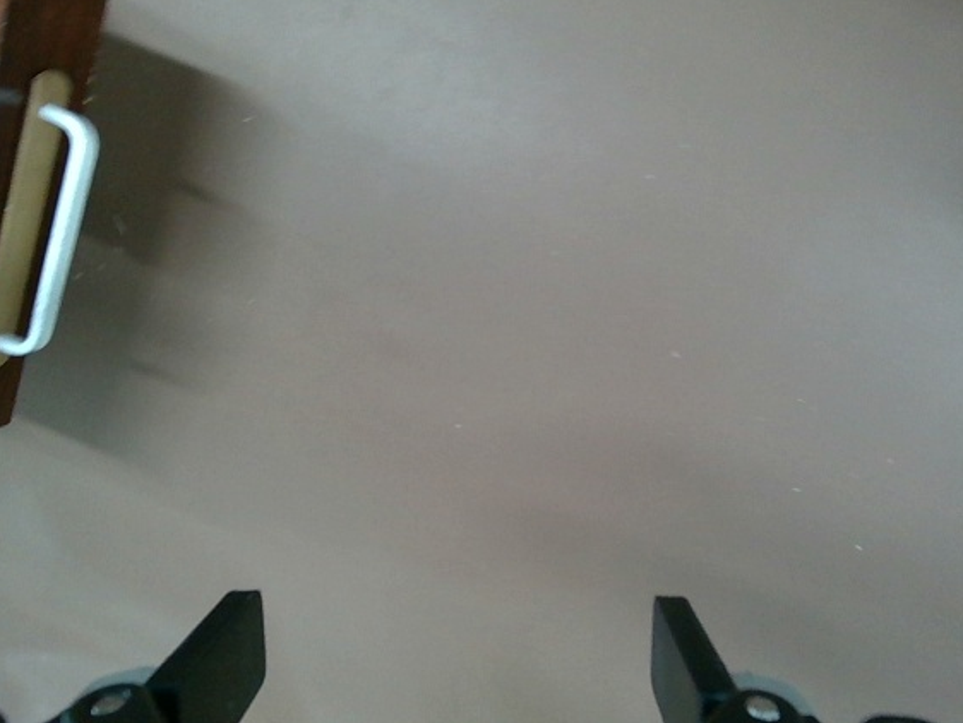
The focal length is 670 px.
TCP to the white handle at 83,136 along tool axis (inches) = 11
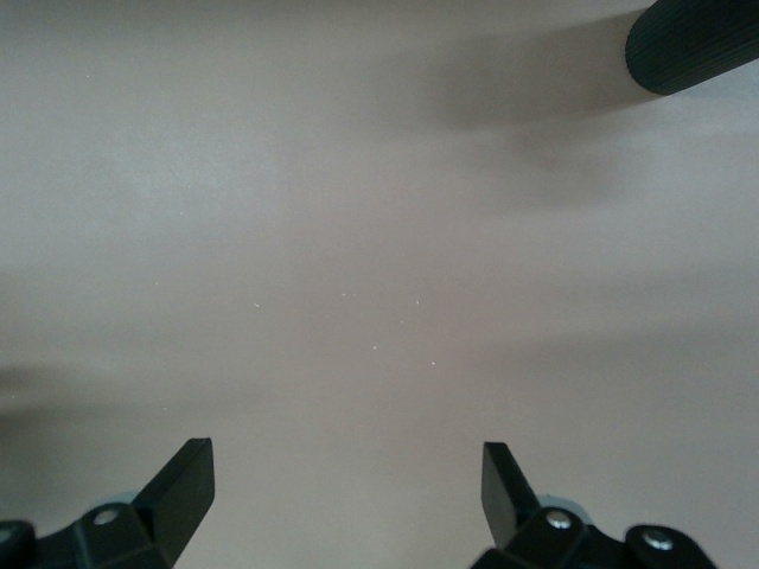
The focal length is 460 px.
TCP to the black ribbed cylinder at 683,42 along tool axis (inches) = 10
